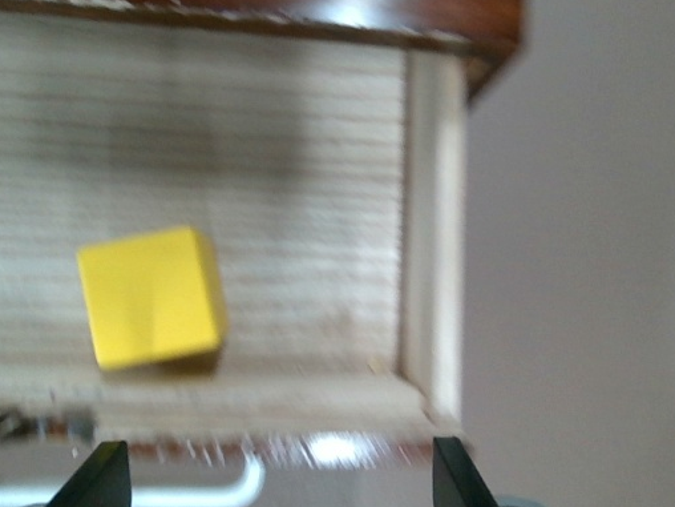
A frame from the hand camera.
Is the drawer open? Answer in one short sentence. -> Yes, the drawer is open.
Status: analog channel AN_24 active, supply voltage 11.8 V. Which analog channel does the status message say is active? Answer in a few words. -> Channel AN_24
Can you measure the spot @ [194, 499] to the spot at [382, 176]? -> Straight line: 17.8 centimetres.
Which is nearer to us in this shot, the spot at [243, 72] or the spot @ [194, 499]? -> It looks like the spot @ [194, 499] is nearer.
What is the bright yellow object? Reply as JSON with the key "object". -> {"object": "block"}
The spot at [243, 72] to the spot at [533, 347], how far? -> Estimated: 27.7 centimetres.
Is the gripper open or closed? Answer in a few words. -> The gripper is open.
what is distance of the spot at [533, 347] to the camera -> About 38.1 centimetres.
